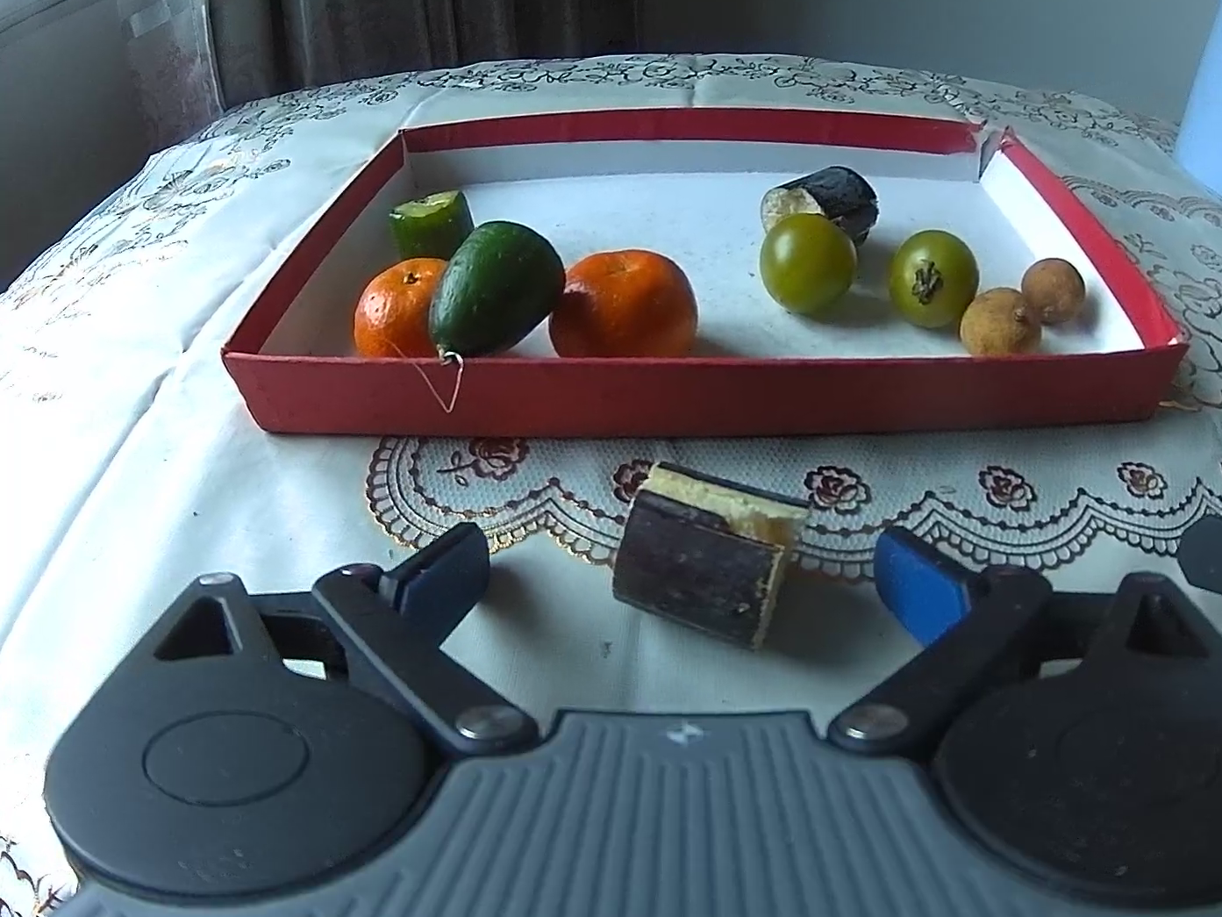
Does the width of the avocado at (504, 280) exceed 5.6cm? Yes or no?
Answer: no
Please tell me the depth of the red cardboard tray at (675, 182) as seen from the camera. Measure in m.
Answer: ~0.310m
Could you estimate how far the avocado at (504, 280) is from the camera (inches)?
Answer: ~6.6in
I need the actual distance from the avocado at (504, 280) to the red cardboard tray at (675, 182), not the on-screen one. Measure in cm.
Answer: ~16.4cm
